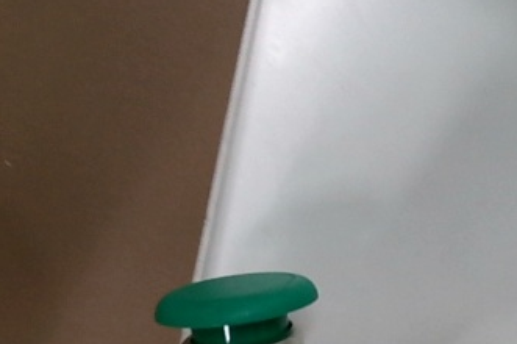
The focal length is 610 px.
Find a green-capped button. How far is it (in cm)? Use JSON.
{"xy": [233, 313], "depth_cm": 13.4}
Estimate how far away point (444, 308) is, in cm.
19.4
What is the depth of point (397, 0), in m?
0.186
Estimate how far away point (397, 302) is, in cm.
19.4
